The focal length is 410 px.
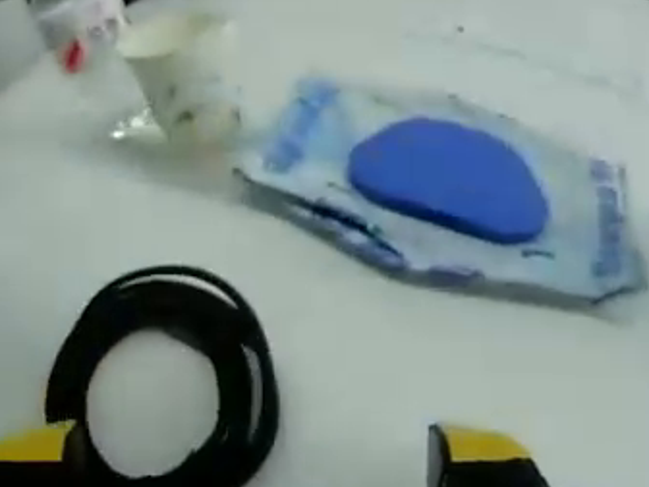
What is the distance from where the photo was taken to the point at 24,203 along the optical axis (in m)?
0.237

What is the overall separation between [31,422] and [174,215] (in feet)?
0.441

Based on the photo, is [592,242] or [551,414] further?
[592,242]

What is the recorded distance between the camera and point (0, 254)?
20.6cm

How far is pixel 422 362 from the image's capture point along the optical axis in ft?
0.513

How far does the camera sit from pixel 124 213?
0.219 meters

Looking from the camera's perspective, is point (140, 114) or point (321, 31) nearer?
point (140, 114)

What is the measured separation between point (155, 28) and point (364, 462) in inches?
10.18

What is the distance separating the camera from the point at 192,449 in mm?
136

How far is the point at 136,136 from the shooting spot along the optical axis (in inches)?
10.69

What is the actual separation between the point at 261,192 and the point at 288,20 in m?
0.268

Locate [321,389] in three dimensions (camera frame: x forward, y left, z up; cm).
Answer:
(15.2, 0.0, -5.6)

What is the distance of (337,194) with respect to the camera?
20.1 centimetres

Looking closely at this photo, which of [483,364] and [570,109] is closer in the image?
[483,364]

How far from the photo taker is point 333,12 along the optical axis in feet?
1.294

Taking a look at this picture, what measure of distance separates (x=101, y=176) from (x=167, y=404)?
172 mm

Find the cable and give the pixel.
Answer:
[253,383]

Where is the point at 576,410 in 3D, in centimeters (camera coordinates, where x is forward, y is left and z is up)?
(13.6, -10.8, -6.6)
